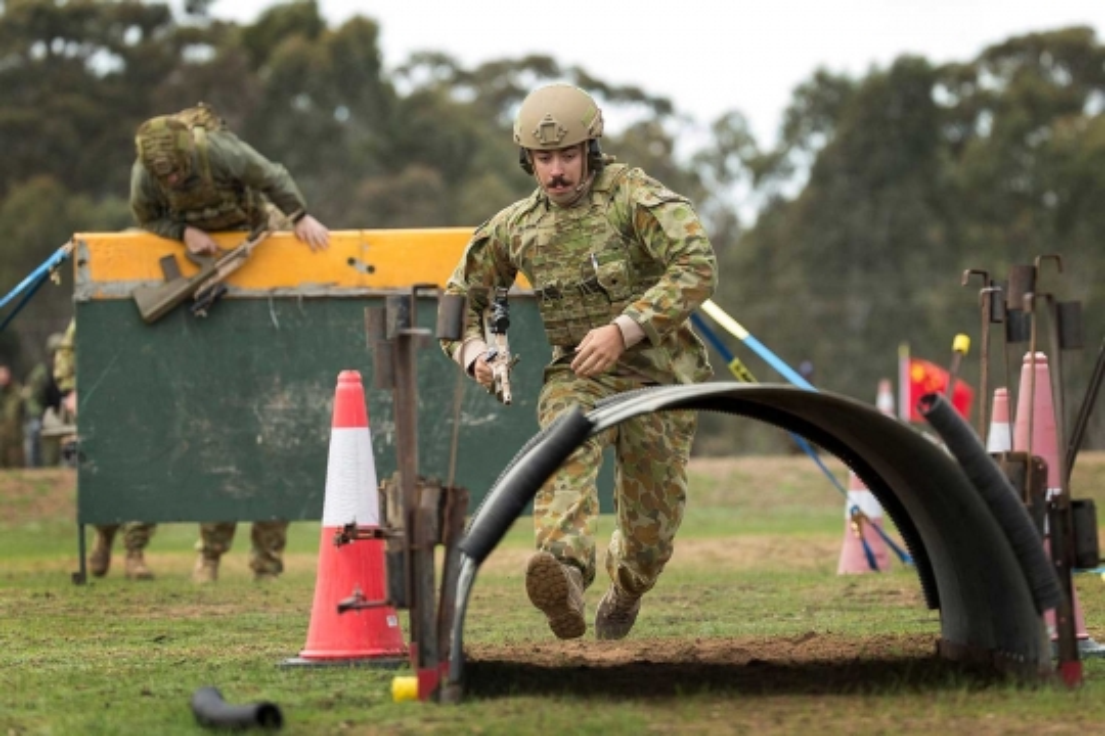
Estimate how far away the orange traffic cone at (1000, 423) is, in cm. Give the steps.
Opposite edges: (999, 387), (999, 452)
True span ≈ 27.7 cm
Apparent span = 452 - 387 = 65 px
Focal length ≈ 4460 px
Depth = focal length · true span / apparent span = 4460 · 27.7 / 65 = 1900.6 cm
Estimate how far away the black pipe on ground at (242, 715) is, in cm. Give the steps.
Opposite edges: (191, 705), (281, 713)
True span ≈ 25.7 cm
Apparent span = √((281 - 191)² + (713 - 705)²) = 90 px
Depth = focal length · true span / apparent span = 4460 · 25.7 / 90 = 1273.6 cm
